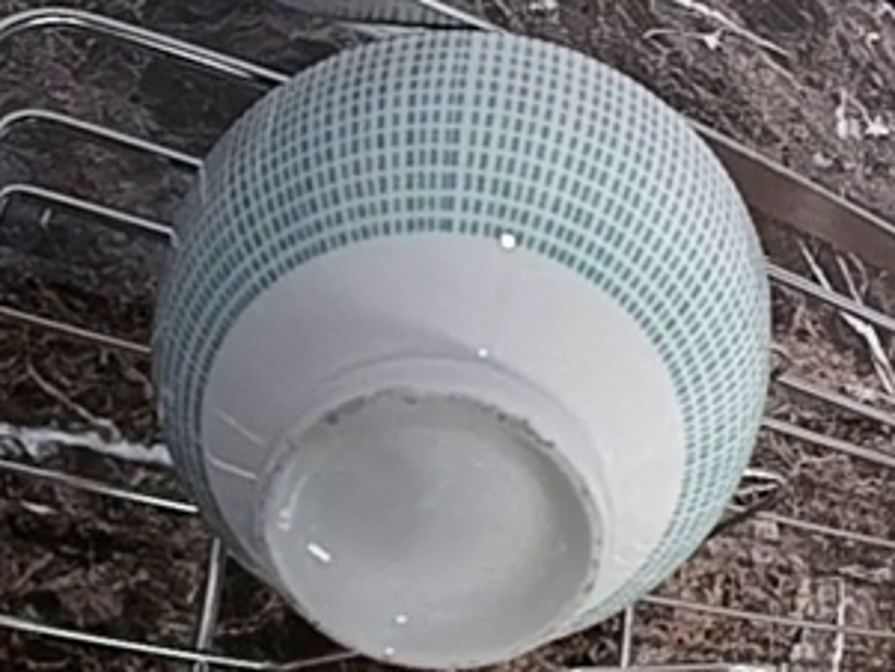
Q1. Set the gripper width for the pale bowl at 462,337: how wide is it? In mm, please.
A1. Around 98 mm, I'd say.

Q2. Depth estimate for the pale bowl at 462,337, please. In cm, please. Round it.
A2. It's about 13 cm away.

